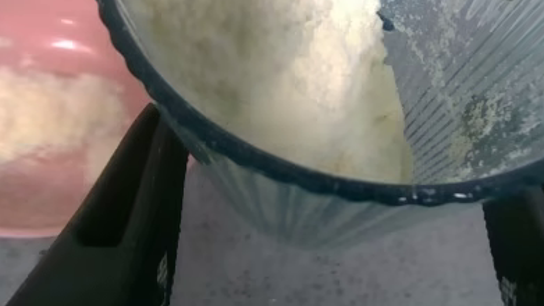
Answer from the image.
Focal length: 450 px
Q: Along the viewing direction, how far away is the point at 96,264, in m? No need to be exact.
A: It's about 0.08 m away.
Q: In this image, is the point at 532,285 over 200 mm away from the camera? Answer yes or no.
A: No
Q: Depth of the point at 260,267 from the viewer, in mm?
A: The camera is 269 mm from the point at 260,267.
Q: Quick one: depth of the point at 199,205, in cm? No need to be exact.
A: It's about 27 cm away.
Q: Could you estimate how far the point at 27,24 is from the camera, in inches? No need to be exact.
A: The depth is 9 in.
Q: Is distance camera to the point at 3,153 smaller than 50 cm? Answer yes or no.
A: Yes
